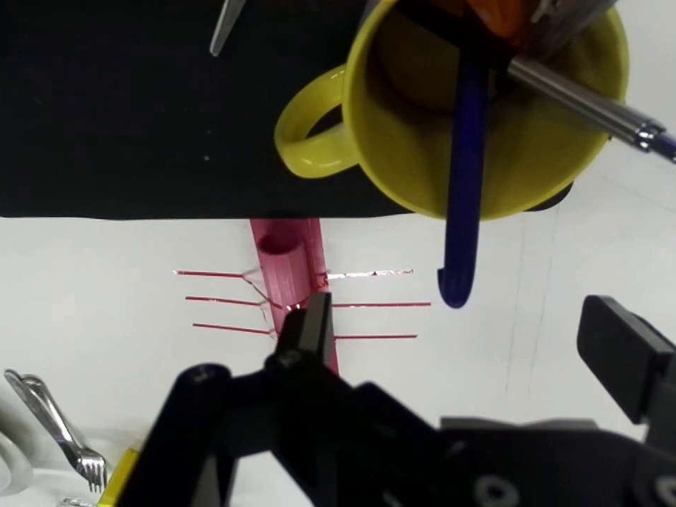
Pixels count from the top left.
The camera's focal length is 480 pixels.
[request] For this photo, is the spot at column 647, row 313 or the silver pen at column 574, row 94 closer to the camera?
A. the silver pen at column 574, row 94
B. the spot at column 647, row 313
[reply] A
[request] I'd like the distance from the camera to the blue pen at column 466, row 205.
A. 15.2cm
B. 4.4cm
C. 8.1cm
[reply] A
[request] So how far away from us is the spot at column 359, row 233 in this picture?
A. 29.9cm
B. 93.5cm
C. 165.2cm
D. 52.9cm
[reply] A
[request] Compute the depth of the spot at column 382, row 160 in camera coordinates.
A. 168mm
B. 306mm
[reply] A
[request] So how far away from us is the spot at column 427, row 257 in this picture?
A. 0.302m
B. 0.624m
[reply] A
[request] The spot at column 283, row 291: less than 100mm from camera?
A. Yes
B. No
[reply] B
